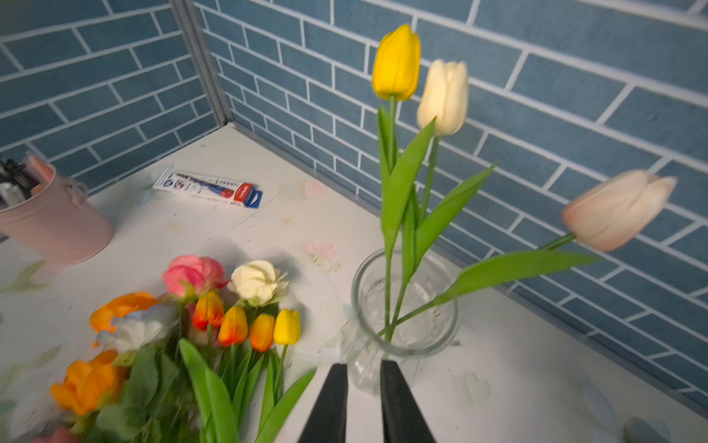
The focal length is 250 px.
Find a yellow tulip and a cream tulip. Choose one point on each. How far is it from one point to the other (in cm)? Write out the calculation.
Yellow tulip: pixel (396, 65), depth ≈ 16.2 cm
Cream tulip: pixel (613, 211), depth ≈ 13.5 cm
Offset across the image ≈ 14.5 cm
Depth offset = 16.2 − 13.5 = 2.7 cm
Straight-line distance = √(offset across the image² + depth offset²) = √(14.5² + 2.7²) = 14.7 cm
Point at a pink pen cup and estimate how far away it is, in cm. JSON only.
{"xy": [67, 237], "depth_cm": 37.2}
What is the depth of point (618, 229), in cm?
13.3
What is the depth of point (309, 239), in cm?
46.5
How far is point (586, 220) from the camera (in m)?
0.145
